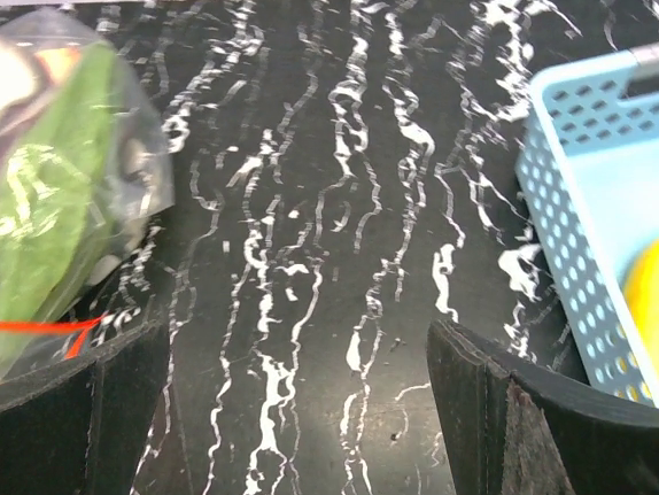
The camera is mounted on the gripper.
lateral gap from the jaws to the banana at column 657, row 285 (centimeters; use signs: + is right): +20.7
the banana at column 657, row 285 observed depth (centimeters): 26.3
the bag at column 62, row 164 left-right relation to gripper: left
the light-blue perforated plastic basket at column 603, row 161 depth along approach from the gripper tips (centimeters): 19.3
